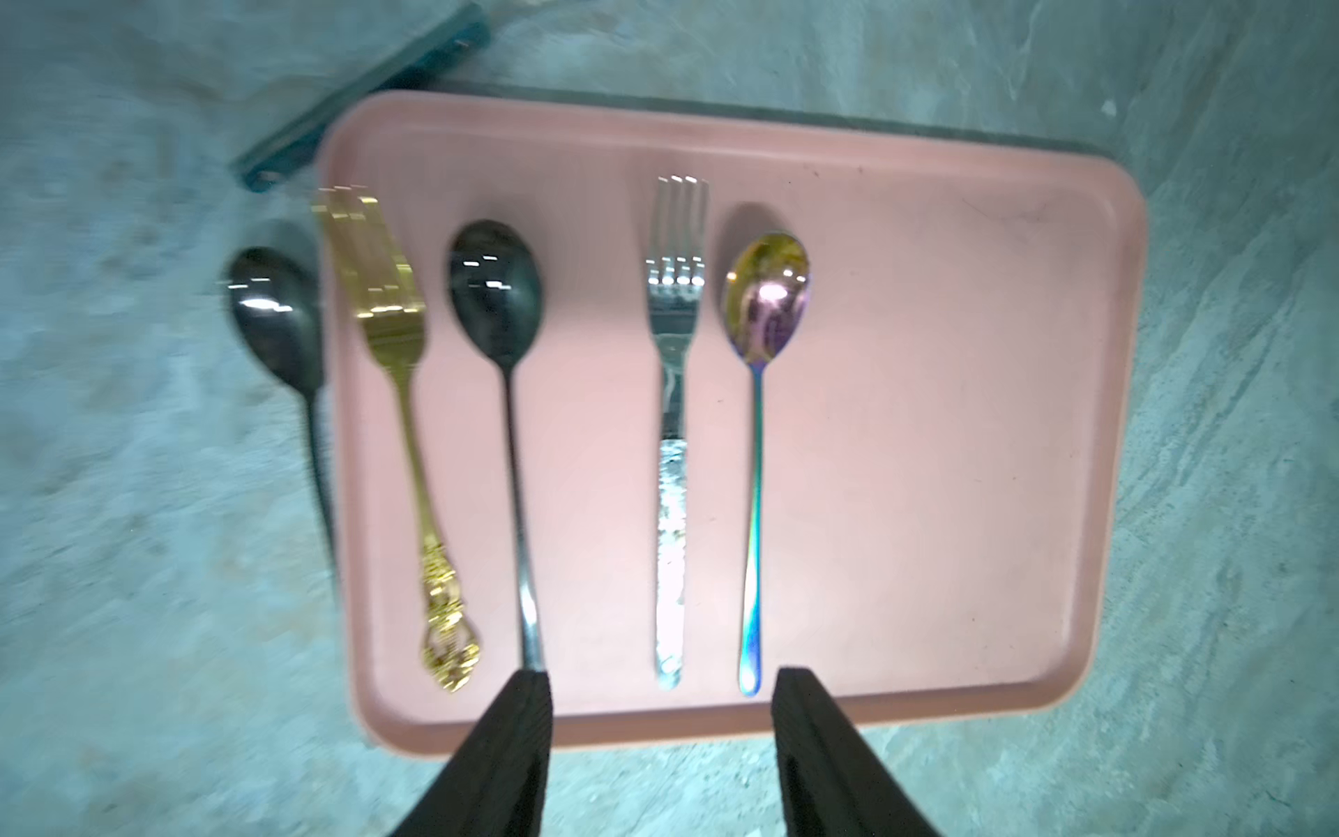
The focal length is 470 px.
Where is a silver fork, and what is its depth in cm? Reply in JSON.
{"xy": [674, 434], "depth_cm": 22.8}
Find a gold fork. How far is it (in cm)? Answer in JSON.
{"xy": [385, 291], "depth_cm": 20.5}
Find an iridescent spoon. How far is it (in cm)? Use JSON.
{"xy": [765, 305], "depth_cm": 21.4}
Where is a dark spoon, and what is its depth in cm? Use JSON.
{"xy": [496, 291], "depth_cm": 19.6}
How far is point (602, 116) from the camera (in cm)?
21.1
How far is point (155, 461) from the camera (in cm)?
20.5
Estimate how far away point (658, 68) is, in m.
0.214
